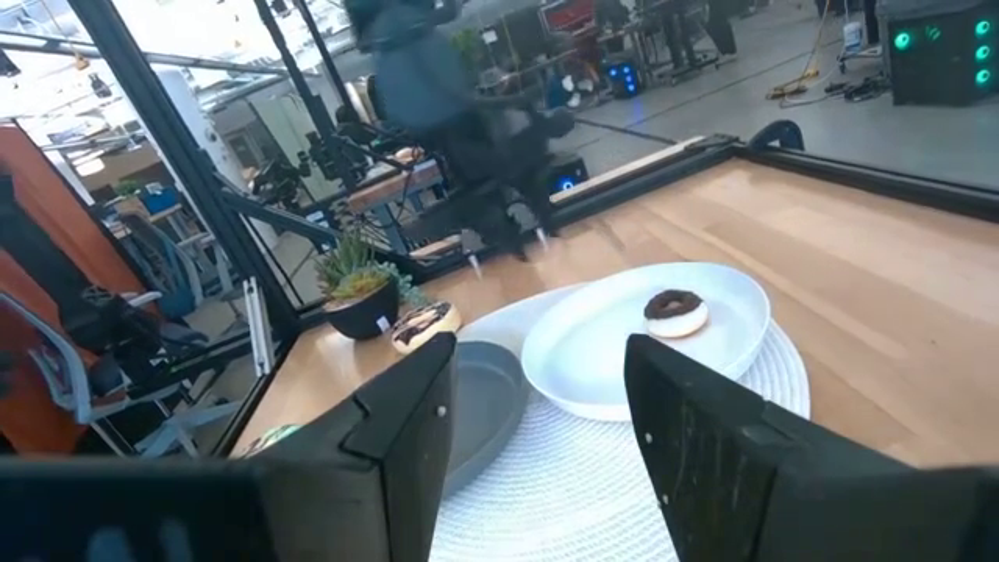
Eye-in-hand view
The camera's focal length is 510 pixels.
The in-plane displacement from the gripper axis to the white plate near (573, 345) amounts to 54 mm right and 156 mm down.
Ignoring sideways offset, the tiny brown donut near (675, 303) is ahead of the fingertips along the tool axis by 281 mm.
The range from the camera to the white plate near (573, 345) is 447 mm.
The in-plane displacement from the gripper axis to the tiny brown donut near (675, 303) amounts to 131 mm right and 107 mm down.
